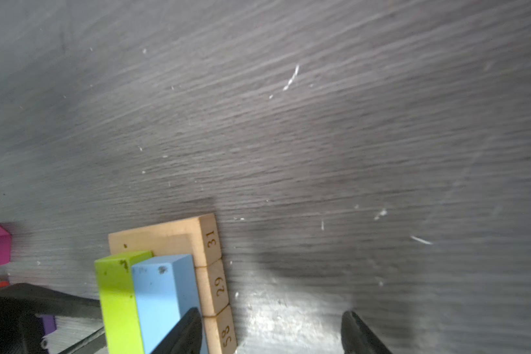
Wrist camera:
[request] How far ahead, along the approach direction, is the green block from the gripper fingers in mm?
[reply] 28 millimetres
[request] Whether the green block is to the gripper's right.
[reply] no
